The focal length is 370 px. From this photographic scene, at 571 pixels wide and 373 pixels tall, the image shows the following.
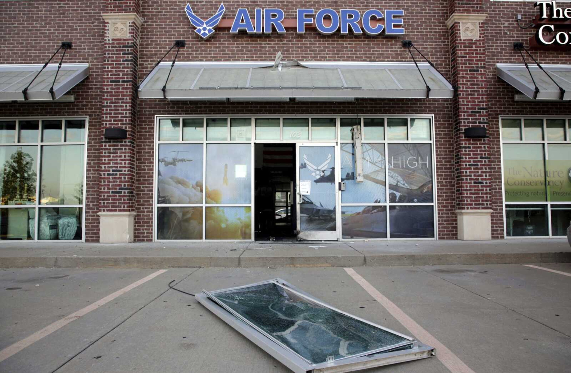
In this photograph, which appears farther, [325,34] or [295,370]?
[325,34]

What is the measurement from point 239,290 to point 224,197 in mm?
5180

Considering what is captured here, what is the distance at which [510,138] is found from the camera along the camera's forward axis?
33.3 feet

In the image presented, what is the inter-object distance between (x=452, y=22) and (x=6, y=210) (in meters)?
12.8

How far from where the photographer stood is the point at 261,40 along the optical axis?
10.1m

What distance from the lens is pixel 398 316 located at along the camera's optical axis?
4.23 metres

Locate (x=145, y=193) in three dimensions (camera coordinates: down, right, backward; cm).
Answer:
(17, -366, -979)

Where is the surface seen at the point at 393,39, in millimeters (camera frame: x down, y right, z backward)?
(-4008, 2943, -10211)

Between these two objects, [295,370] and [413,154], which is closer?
[295,370]

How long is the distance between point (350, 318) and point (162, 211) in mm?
7197

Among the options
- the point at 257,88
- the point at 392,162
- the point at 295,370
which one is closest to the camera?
the point at 295,370

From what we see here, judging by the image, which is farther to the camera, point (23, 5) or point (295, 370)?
point (23, 5)

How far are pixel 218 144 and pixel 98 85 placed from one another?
11.7 ft

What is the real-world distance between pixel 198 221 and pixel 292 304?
5.99 metres

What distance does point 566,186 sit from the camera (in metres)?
10.1

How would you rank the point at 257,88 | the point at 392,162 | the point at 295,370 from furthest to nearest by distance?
the point at 392,162, the point at 257,88, the point at 295,370

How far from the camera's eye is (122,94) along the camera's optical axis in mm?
9562

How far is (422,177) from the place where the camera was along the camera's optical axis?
10016 mm

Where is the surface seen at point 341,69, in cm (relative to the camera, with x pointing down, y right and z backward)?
(-306, 147, -977)

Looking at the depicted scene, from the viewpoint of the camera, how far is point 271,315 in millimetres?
3922

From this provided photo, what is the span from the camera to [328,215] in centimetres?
986

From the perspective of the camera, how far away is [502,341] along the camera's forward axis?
137 inches

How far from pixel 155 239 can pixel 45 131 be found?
13.5 ft
